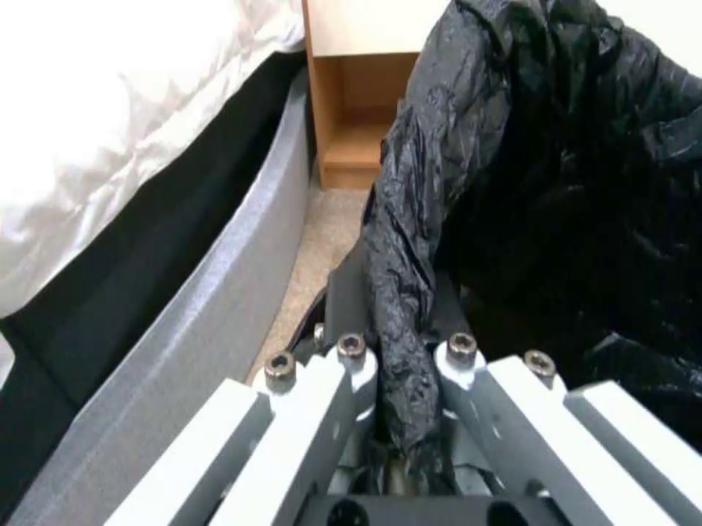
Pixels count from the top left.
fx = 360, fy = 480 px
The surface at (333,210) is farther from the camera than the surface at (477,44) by 79.5 cm.
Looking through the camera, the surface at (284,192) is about 72.5 cm away.
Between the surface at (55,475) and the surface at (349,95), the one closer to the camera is the surface at (55,475).
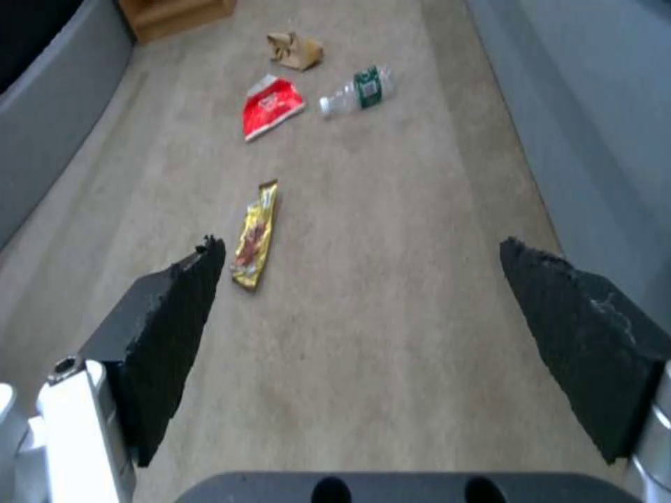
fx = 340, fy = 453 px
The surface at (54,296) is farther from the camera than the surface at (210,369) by 17.3 cm.
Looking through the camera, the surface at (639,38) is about 31.2 cm away.
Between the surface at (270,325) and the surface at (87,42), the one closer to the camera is the surface at (270,325).
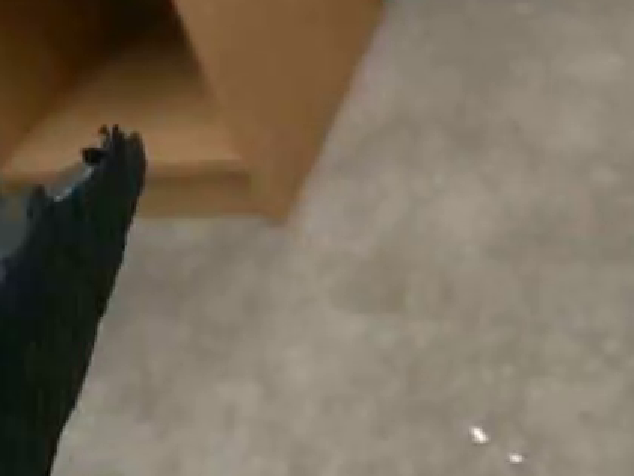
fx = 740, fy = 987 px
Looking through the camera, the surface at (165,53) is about 92.0 cm away.
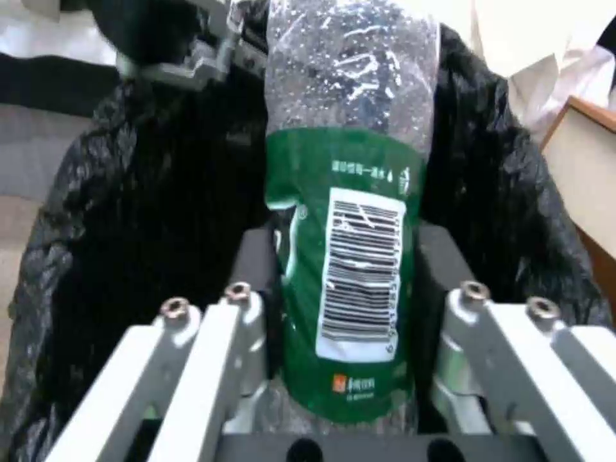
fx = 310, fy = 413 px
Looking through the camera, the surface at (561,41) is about 54.3 cm away.
